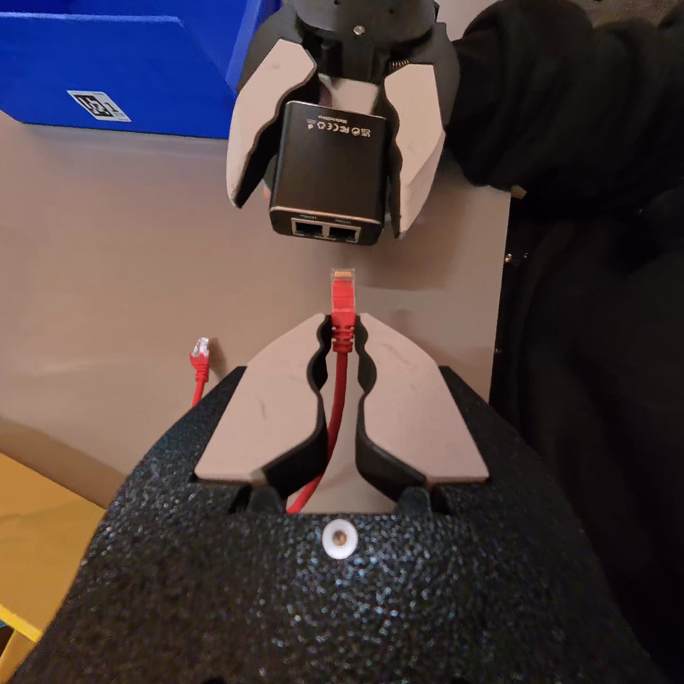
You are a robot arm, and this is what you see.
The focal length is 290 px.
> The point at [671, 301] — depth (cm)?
~16.7 cm.
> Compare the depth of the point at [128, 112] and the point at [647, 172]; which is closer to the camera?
The point at [647, 172].
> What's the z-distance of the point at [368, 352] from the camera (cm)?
~10.0 cm.
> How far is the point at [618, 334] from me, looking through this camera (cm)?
~18.3 cm.
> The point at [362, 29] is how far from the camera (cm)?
~14.7 cm.
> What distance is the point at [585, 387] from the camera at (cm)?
~19.7 cm.
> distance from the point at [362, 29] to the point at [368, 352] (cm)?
~17.0 cm.
